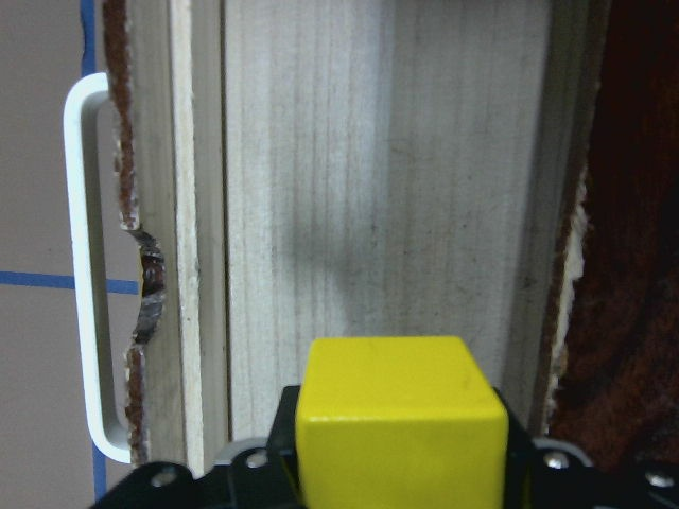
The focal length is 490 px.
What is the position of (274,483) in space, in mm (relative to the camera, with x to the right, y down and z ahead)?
(-14, 47, 102)

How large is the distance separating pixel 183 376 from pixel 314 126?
0.404 ft

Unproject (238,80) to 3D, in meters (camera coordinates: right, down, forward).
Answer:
(-0.047, -0.079, 0.220)

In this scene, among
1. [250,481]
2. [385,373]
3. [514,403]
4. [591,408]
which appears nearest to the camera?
[250,481]

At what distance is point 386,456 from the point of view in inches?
4.52

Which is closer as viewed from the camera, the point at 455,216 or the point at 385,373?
the point at 385,373

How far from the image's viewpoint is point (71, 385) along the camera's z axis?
380 mm

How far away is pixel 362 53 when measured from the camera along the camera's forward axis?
0.715 ft

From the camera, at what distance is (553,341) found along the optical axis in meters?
0.153

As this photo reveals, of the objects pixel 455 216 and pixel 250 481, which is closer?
pixel 250 481

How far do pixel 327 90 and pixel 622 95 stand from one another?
123 millimetres

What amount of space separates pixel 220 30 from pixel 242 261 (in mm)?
104

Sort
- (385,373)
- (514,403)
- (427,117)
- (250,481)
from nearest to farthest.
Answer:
(250,481)
(385,373)
(427,117)
(514,403)

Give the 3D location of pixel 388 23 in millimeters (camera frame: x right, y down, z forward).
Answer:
(20, -102, 215)

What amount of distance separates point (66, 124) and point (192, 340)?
99mm

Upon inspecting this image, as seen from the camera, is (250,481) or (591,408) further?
(591,408)

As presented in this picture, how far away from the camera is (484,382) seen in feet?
0.414

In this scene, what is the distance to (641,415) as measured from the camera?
0.155 m

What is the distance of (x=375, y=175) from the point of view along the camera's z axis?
0.745ft

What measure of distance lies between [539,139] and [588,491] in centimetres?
16.4

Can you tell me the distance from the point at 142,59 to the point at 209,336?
0.374ft

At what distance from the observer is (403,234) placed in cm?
23.2

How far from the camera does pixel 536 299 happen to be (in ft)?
0.777
